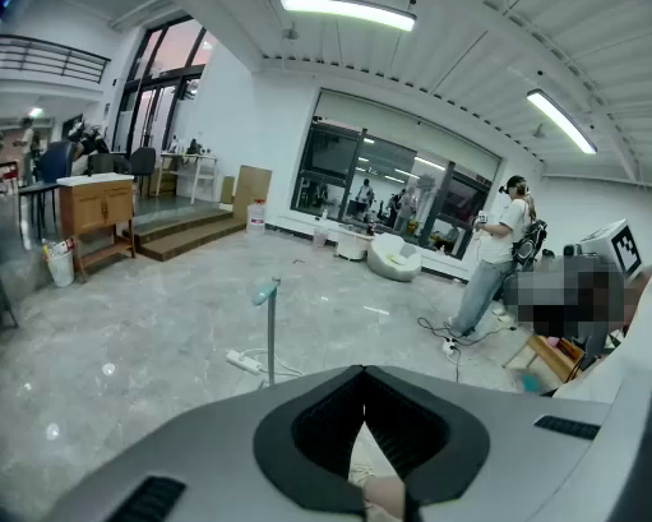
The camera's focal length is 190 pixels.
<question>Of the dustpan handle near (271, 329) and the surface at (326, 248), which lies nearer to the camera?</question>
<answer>the dustpan handle near (271, 329)</answer>
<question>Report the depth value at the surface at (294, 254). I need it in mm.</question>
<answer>Its depth is about 2516 mm.</answer>
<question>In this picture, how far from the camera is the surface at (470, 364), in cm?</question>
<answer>About 114.7 cm from the camera.</answer>
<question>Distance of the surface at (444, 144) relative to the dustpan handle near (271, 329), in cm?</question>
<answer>Around 381.0 cm.</answer>
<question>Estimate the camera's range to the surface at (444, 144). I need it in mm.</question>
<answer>It's about 2704 mm away.</answer>
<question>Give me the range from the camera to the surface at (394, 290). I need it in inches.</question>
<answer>85.7 in or so.</answer>
